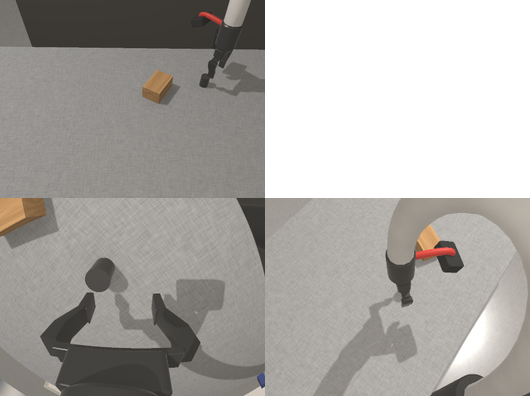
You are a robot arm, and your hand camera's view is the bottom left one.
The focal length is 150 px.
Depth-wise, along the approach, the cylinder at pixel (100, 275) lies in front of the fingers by 1 centimetre.
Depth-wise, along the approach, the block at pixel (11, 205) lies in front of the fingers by 1 centimetre.
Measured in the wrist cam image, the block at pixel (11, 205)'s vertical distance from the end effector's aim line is 11 centimetres up.
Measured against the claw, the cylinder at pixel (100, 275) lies left.
